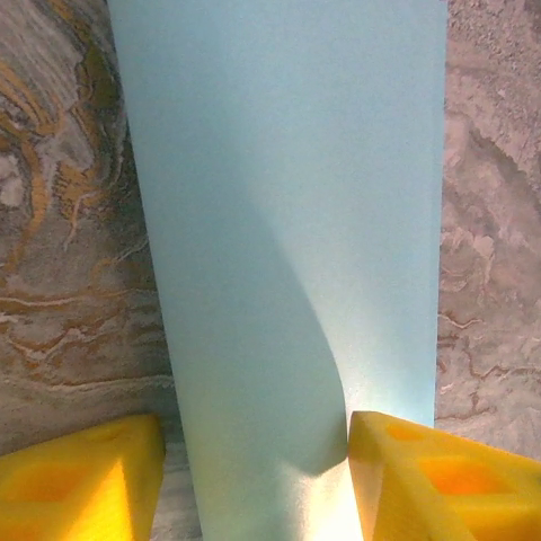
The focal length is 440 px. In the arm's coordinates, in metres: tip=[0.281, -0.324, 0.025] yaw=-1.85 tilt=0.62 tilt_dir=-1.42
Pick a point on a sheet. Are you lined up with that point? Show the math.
Sheet: at (295, 225)
Spot straight below the gripper: (250, 437)
Error right in the image ≈ 0.007 m
Error up in the image ≈ 0.045 m
Image right, in the arm's axes = (cos(yaw), sin(yaw)) = (cos(-1.85), sin(-1.85)) = (-0.276, -0.961)
Image up, in the arm's axes = (-sin(yaw), cos(yaw)) = (0.961, -0.276)
Move = error right × image right + error up × image up = 0.007 × (-0.276, -0.961) + 0.045 × (0.961, -0.276) = (0.041, -0.019) m
New position = tip + move = (0.281, -0.324) + (0.041, -0.019) = (0.322, -0.343) m
Distance to move = √(0.041² + (-0.019)²) = 0.045 m
Lined up (within 0.02 m)? 0.045 ≥ 0.02, so no
